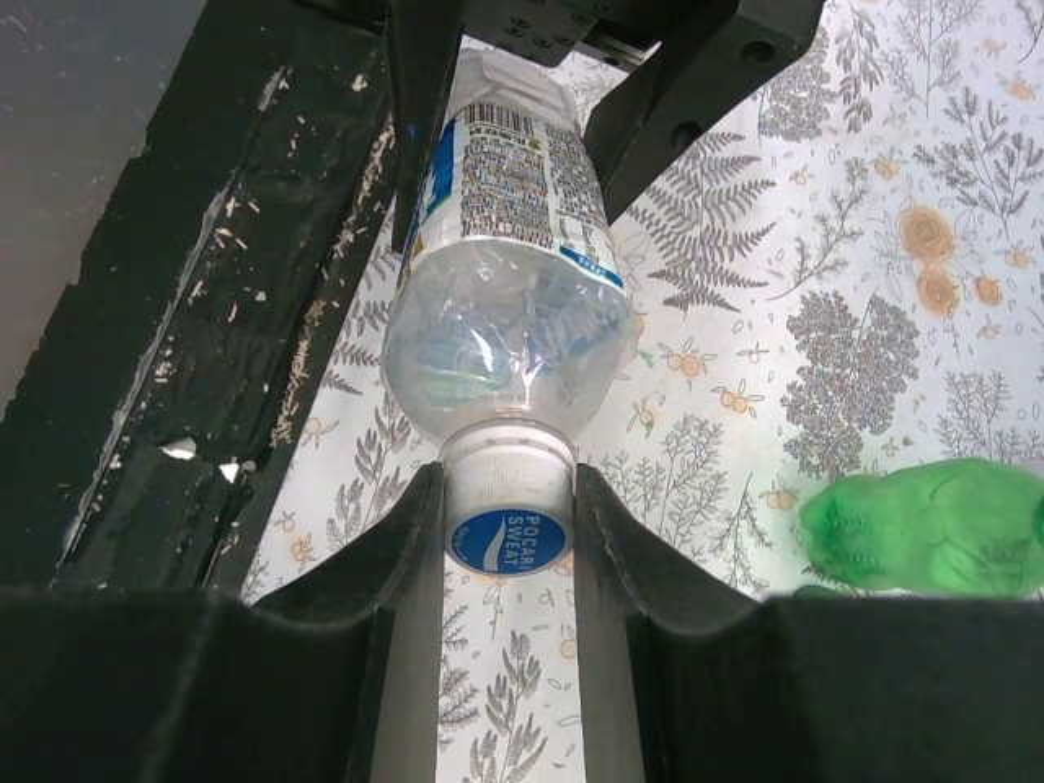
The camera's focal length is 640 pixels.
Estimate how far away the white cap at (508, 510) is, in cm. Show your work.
Actual size ≈ 3.5 cm
Opposite edges: (508, 420), (508, 575)
Size in pixels = 575 − 420 = 155 px
Depth = focal length × actual size ÷ size in pixels = 640 × 3.5 ÷ 155 = 14.5 cm
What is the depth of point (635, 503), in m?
0.355
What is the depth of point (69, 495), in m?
0.314
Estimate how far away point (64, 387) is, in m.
0.325
